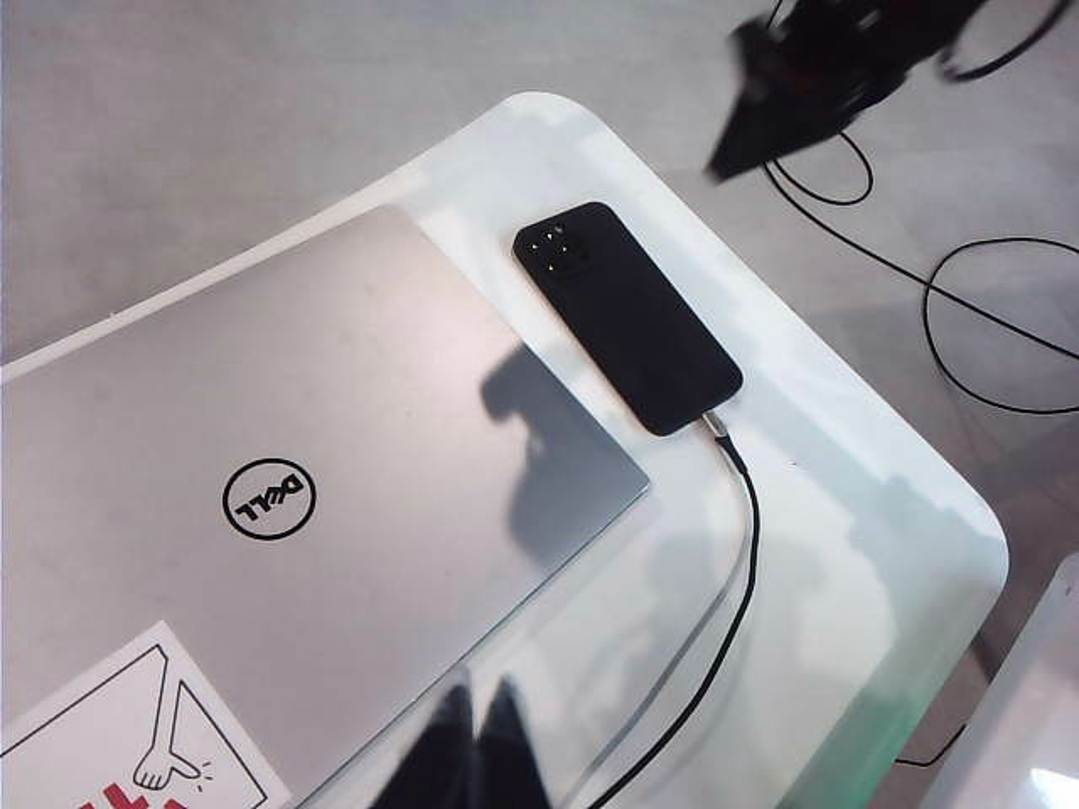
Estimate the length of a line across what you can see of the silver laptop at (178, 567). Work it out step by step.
Real size ~ 28.6 cm
Endpoints: (16, 715), (480, 295)
Size in pixels = sqrt((480 - 16)**2 + (715 - 295)**2) = 626 px
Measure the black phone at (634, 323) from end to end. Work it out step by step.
Real size ~ 16.0 cm
Endpoints: (553, 216), (702, 412)
Size in pixels = sqrt((702 - 553)**2 + (412 - 216)**2) = 246 px
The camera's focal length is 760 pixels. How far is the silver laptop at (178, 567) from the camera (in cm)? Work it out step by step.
Distance from the camera = focal length * real size / size in pixels = 760 * 28.6 / 626 = 34.7 cm
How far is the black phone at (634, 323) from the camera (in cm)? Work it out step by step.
Distance from the camera = focal length * real size / size in pixels = 760 * 16.0 / 246 = 49.4 cm
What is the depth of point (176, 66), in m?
1.329
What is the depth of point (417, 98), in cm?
145.9
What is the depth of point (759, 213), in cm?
157.7
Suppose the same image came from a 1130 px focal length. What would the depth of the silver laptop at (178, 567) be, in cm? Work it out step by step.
Distance from the camera = focal length * real size / size in pixels = 1130 * 28.6 / 626 = 51.6 cm
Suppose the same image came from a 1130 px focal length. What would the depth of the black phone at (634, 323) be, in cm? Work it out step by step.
Distance from the camera = focal length * real size / size in pixels = 1130 * 16.0 / 246 = 73.5 cm
